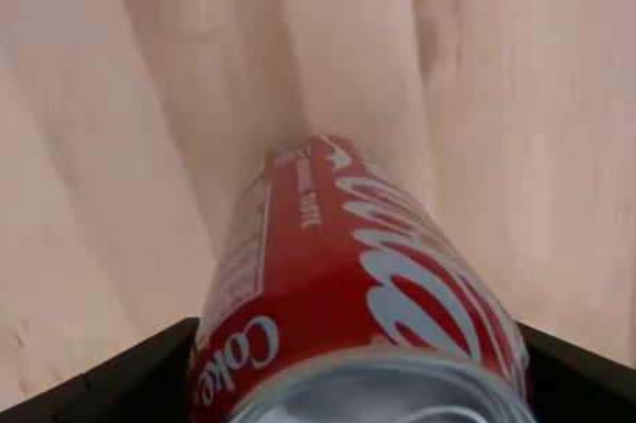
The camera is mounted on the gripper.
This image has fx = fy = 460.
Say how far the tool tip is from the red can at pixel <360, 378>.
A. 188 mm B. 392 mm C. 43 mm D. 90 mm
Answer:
C.
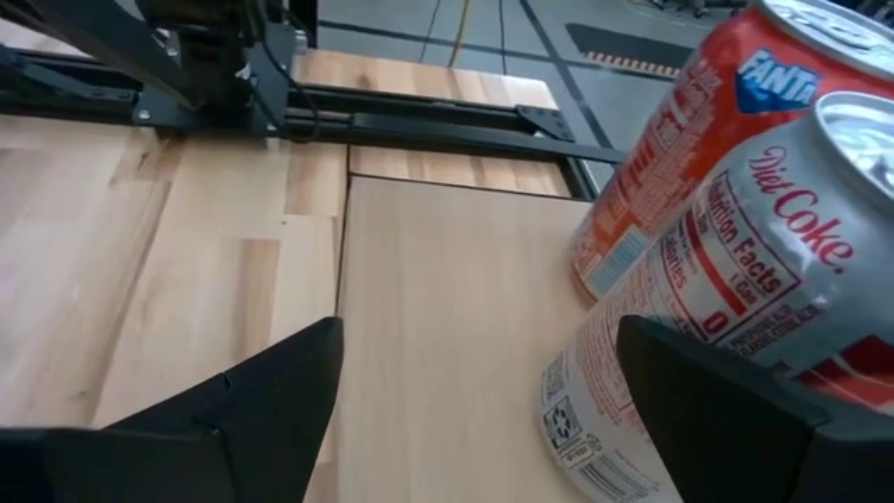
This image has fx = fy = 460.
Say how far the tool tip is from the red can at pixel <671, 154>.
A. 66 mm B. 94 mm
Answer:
B.
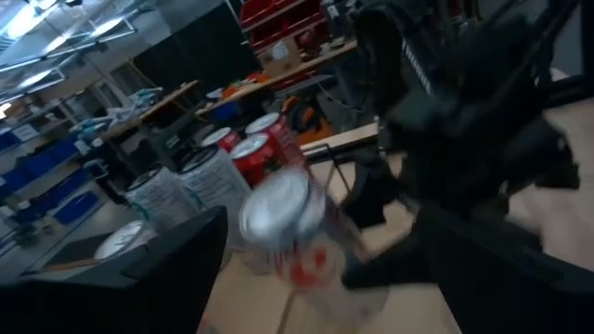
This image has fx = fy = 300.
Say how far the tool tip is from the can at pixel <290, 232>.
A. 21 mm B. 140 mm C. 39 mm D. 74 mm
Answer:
D.
